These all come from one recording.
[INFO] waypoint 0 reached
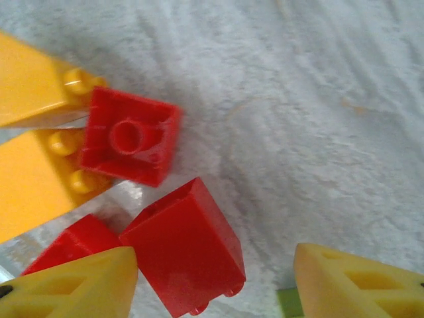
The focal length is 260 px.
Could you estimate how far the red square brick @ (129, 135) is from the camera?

roughly 99 mm

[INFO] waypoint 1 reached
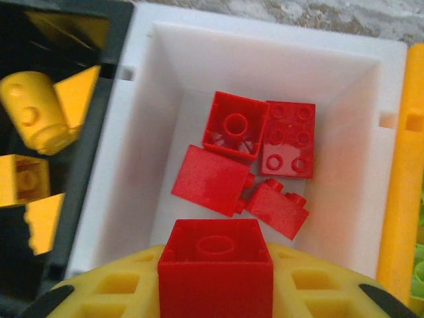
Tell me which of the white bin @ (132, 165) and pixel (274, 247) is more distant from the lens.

the white bin @ (132, 165)

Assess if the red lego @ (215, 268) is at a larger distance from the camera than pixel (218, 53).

no

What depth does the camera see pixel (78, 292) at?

roughly 61 mm

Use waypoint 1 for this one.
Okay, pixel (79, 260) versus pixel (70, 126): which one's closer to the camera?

pixel (79, 260)

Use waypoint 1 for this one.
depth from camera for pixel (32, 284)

roughly 165 mm

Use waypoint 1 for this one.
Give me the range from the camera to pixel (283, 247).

roughly 86 mm

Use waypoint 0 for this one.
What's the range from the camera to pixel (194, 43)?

roughly 113 mm

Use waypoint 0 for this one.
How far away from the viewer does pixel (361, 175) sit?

roughly 118 mm

